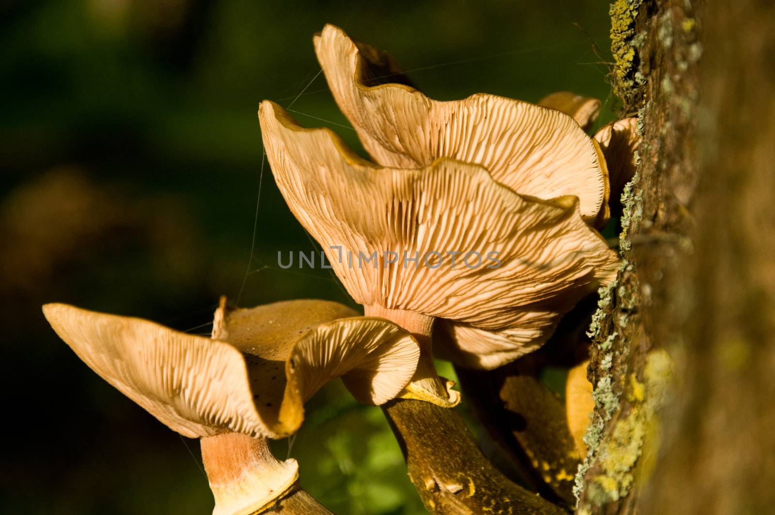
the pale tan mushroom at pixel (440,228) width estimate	6.7 centimetres.
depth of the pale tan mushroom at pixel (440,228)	13.7 centimetres.
